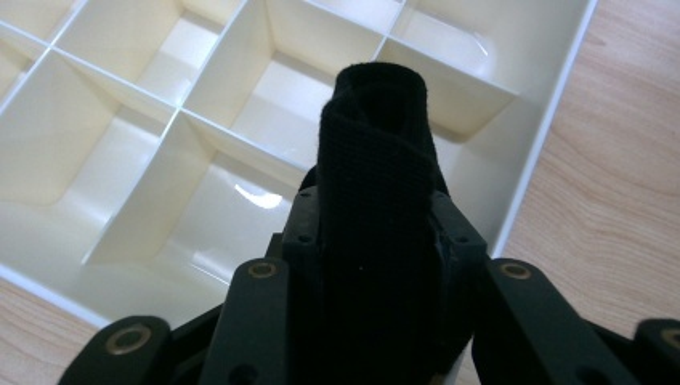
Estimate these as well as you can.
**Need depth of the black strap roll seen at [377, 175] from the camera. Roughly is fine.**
It's about 69 millimeters away.

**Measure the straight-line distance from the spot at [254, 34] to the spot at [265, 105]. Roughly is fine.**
My estimate is 36 millimeters.

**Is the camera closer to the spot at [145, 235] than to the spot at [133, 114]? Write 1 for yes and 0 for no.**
1

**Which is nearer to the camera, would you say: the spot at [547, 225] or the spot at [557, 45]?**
That's the spot at [557, 45].

